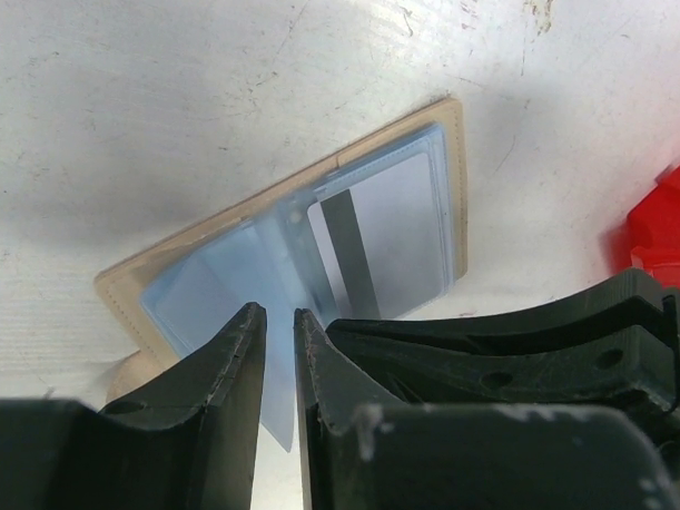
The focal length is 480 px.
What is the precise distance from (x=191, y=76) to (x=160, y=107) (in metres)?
0.014

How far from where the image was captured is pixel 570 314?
0.169m

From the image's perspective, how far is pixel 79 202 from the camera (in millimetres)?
147

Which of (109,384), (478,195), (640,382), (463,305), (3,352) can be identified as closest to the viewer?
(640,382)

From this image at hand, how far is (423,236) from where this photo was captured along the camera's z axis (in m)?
0.230

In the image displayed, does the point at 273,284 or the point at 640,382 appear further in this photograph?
the point at 273,284

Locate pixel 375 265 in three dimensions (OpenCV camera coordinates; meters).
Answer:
(0.016, 0.005, 0.222)

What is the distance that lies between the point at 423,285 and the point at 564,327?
8.9 cm

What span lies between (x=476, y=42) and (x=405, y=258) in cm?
9.5

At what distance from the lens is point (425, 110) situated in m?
0.197

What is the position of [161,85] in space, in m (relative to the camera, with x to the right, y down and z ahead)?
(-0.054, -0.052, 0.142)

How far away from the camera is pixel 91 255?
15.8cm

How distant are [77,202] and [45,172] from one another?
0.013m

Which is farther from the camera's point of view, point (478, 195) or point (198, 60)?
point (478, 195)

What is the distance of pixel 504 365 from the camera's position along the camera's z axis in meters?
0.160

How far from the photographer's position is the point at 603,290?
0.552ft

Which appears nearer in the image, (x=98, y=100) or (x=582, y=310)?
(x=98, y=100)

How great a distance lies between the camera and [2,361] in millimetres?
161

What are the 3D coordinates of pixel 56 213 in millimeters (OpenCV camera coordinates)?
(-90, -13, 145)

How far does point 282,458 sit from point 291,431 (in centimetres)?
3.2

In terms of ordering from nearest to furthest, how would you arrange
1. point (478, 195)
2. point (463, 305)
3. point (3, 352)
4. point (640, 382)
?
point (640, 382)
point (3, 352)
point (478, 195)
point (463, 305)

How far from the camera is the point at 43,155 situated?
13.5cm

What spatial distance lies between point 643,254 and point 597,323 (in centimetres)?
18.5
